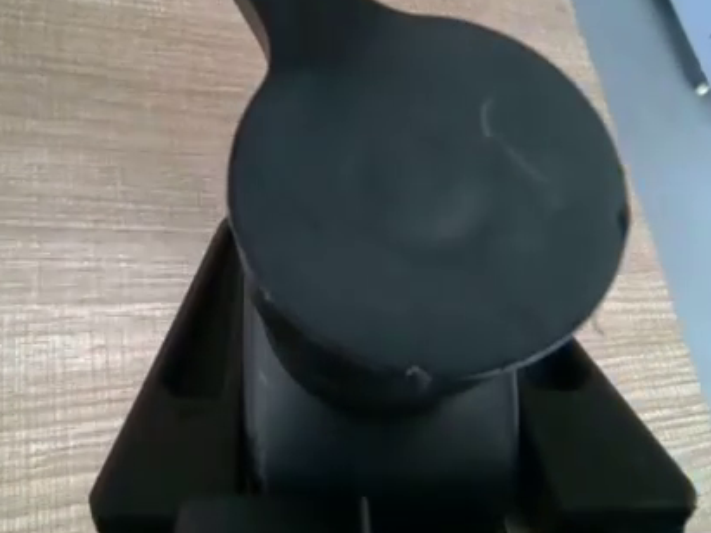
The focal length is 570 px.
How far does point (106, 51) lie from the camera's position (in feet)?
0.622

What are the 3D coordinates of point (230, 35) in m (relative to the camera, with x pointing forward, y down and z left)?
(0.215, -0.091, 0.049)

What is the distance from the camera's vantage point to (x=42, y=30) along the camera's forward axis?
18.2 cm

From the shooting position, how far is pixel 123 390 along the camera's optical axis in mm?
157

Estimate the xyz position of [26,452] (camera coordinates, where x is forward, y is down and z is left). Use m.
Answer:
(0.142, 0.050, 0.087)

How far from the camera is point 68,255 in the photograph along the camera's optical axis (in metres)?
0.162

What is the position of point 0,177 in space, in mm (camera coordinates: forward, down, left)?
(160, -27, 108)

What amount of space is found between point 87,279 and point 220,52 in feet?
0.339

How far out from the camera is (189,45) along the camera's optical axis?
206 millimetres

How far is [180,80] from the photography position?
0.652 feet

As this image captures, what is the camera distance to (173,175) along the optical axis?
18.5 centimetres

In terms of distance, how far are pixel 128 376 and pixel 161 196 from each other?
2.36 inches

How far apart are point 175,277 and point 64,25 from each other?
3.96 inches

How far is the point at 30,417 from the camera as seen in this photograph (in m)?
0.144

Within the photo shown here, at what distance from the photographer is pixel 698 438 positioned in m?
0.256

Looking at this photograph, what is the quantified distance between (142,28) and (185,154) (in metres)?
0.055

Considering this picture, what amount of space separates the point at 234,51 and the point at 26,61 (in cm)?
7.5
